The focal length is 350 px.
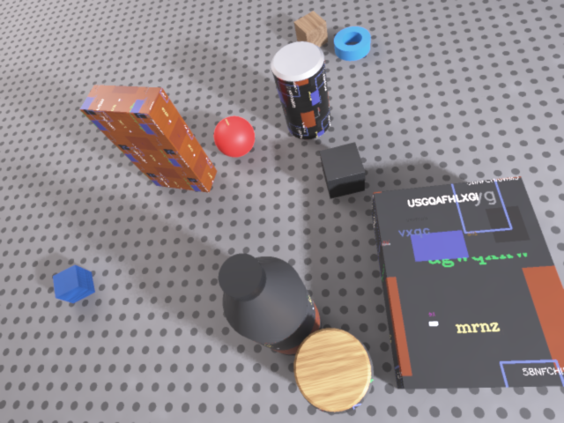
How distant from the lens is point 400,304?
34.4 centimetres

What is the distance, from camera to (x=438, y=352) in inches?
12.58

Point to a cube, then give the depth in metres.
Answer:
(343, 170), 0.436 metres

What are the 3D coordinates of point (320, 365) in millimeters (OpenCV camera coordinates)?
(29, 117, 270)

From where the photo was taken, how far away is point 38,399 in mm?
433

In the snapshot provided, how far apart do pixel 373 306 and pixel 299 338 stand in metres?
0.12

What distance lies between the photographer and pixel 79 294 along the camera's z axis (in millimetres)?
471

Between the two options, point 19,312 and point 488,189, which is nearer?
point 488,189

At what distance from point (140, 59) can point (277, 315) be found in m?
0.63

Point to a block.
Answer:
(73, 284)

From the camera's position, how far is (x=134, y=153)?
1.514ft

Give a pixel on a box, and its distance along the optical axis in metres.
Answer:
(469,286), 0.339 metres

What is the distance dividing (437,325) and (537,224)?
145 mm

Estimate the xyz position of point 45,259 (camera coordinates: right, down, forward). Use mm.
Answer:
(-350, 71, 524)

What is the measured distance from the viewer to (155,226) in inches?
20.11

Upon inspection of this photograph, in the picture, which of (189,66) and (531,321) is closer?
(531,321)

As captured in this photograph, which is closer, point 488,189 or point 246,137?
point 488,189

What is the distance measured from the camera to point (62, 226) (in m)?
0.55

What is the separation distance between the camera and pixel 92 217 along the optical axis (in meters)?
0.54

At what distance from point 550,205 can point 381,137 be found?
218 millimetres
